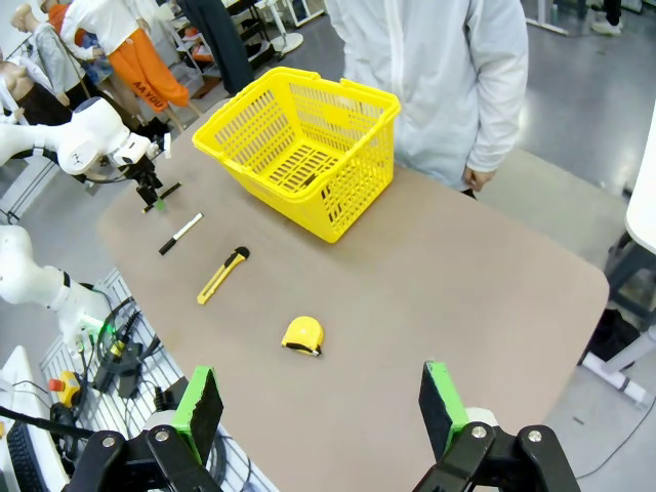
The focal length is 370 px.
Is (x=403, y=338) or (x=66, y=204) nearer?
(x=403, y=338)

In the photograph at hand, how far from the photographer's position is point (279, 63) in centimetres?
292.5

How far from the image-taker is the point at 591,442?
3.381 ft

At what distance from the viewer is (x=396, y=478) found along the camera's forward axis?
454 millimetres

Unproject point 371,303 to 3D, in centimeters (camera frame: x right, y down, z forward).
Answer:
(7.1, 8.1, 60.8)

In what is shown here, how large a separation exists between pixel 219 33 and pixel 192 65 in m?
1.313

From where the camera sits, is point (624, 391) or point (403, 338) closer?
point (403, 338)

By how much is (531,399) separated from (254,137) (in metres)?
0.728

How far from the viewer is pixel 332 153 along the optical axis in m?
0.812

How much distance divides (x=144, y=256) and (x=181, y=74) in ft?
10.365

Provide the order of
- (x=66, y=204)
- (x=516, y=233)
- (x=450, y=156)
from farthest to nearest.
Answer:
(x=66, y=204) > (x=450, y=156) > (x=516, y=233)

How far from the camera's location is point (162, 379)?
2.678 ft

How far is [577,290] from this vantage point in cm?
50.8

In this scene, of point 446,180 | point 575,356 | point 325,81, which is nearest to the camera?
point 575,356

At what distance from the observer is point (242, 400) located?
1.908ft

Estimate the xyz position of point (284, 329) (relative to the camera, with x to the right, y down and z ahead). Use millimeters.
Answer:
(-76, 129, 631)

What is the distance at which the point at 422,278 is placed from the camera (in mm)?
604

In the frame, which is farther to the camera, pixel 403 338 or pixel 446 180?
pixel 446 180

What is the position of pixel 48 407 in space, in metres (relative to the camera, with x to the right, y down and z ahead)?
(-0.877, 0.479, 0.860)

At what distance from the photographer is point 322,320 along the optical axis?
619mm

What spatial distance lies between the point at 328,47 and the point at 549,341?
10.010 feet

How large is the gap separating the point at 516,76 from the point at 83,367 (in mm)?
1235

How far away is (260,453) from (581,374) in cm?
128.6
